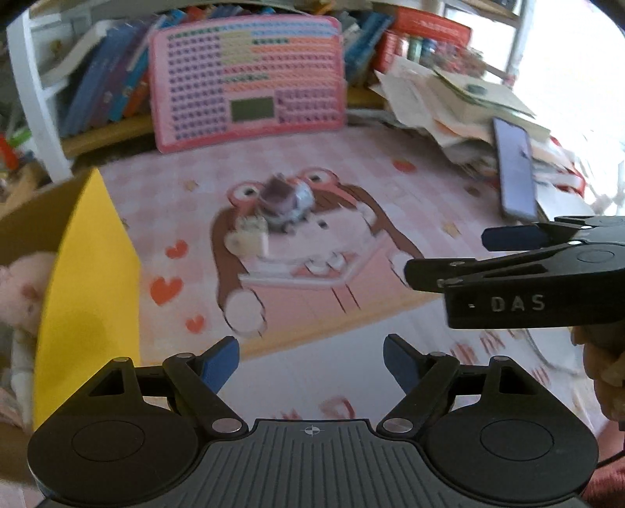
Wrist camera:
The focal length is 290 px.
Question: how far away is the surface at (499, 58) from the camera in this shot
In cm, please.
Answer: 43.1 centimetres

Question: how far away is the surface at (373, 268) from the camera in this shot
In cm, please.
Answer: 27.8 centimetres

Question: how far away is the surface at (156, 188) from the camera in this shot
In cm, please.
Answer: 33.6 centimetres

